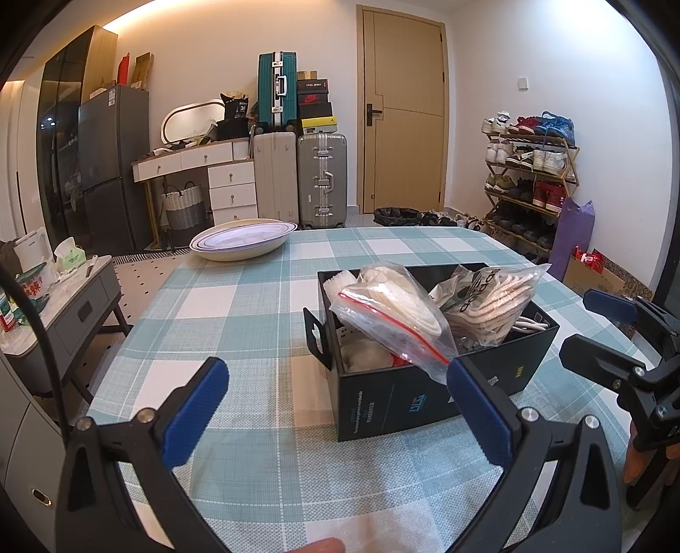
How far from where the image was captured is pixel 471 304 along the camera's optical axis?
157 millimetres

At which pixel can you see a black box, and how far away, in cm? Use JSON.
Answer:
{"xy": [429, 395], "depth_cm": 14.5}

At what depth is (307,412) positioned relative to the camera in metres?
0.182

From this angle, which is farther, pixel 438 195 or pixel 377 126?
pixel 438 195

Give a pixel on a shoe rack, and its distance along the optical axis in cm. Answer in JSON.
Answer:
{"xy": [531, 170], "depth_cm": 110.5}

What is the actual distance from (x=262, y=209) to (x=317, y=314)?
5.508ft

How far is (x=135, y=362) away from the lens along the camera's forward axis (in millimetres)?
204

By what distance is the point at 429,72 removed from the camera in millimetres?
1799

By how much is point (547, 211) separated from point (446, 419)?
149.4 cm

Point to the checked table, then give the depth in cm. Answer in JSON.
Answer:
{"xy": [255, 323], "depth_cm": 27.9}

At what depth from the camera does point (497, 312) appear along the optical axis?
137 millimetres

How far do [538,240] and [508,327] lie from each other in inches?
59.34

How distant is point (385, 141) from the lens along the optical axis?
2.123 metres

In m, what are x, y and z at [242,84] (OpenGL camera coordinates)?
(-0.798, 1.653, -1.595)

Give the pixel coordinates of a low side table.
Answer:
(64,306)

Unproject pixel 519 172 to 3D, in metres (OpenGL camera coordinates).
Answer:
(1.227, 0.744, -1.336)

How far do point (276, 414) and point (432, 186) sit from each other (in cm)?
268.2

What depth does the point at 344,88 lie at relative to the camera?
1.813 m

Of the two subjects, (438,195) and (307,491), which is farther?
(438,195)

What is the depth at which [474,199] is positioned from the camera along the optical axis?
80.26 inches

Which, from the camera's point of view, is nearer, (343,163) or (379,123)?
(343,163)
